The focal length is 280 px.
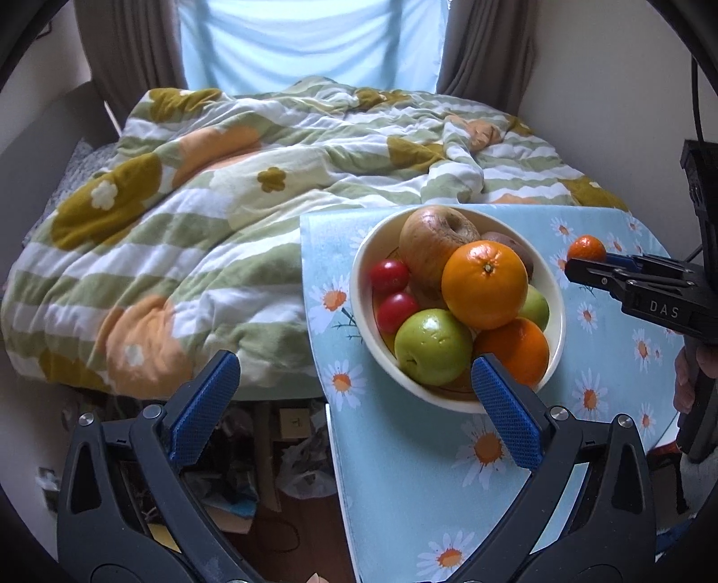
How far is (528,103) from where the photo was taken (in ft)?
3.36

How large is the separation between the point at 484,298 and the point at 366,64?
4.742ft

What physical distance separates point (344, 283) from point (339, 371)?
82 millimetres

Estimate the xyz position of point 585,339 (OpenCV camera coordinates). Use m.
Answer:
(0.252, 0.072, 0.222)

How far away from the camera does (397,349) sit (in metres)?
0.18

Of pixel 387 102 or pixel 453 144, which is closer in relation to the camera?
pixel 453 144

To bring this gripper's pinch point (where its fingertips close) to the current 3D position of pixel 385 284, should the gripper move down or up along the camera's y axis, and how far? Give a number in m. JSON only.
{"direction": "up", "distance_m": 0.027}

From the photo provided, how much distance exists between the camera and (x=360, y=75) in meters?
1.15

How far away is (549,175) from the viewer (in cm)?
70.5

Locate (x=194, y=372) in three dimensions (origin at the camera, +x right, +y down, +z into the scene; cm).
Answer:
(-28.1, 17.0, 39.8)

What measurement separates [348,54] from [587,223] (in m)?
1.30

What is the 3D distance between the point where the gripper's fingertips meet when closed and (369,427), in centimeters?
9.2

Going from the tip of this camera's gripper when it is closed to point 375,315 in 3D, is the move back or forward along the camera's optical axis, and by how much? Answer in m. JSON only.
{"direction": "forward", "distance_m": 0.091}

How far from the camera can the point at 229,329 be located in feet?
1.30

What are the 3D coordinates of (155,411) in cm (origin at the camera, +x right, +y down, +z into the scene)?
(-6.4, 4.4, 6.2)

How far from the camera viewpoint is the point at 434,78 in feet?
4.02

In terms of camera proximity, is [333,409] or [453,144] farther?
[453,144]

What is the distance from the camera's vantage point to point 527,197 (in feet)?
1.98

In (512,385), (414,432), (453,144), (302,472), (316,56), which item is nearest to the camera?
(512,385)

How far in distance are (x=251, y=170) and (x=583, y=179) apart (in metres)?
0.99

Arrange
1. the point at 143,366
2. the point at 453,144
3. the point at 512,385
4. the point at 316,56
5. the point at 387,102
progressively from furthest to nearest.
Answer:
the point at 316,56 → the point at 387,102 → the point at 453,144 → the point at 143,366 → the point at 512,385

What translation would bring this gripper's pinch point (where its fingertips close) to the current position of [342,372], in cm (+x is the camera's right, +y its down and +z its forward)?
(-1.1, 4.1, 7.4)

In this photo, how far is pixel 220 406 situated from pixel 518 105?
167.7 centimetres

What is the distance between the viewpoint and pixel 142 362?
36.6 cm

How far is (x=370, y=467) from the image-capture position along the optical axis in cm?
16.2

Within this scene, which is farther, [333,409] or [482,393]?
[333,409]

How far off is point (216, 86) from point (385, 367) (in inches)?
59.15
